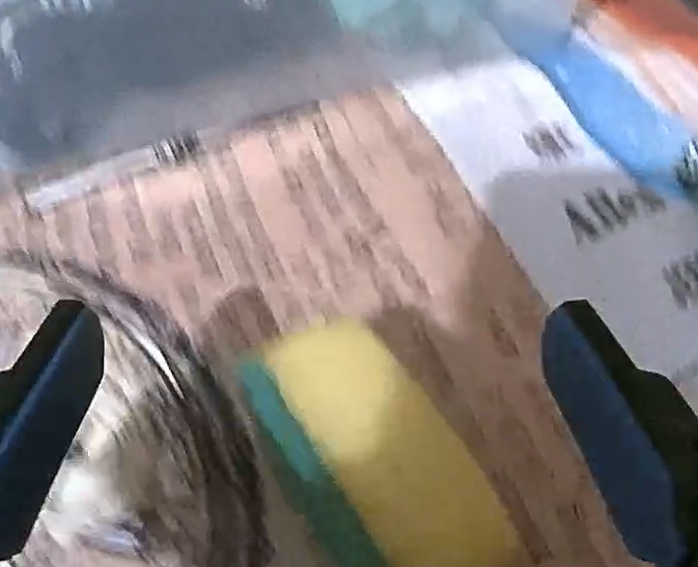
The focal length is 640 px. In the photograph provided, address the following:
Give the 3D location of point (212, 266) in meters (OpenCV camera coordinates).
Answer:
(-0.038, -0.004, 0.176)

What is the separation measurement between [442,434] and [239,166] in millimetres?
120

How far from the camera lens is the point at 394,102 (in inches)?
8.72

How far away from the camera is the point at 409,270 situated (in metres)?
0.18

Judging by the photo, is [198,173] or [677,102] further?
[677,102]

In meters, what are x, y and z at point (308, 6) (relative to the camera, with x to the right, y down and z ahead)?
(-0.012, -0.082, 0.176)

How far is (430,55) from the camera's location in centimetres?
22.3

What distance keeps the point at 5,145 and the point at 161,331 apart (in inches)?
2.85

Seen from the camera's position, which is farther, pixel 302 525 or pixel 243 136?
pixel 243 136

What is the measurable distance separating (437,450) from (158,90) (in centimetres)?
13.1

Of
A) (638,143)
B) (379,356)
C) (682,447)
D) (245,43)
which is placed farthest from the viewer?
(638,143)

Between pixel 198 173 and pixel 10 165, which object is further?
pixel 198 173

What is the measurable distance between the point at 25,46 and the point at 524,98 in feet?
0.58

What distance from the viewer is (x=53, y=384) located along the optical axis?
90mm

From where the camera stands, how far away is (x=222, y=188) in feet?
0.63

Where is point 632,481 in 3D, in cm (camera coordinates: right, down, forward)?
(3.9, 2.9, 8.0)

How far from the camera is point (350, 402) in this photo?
11.6cm

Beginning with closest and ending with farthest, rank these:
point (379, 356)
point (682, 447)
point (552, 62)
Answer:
point (682, 447) < point (379, 356) < point (552, 62)

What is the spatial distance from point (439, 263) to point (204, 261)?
0.219 ft

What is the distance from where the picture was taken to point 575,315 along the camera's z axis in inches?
4.20

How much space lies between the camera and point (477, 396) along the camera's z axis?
0.16 metres

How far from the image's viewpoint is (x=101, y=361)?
112 mm
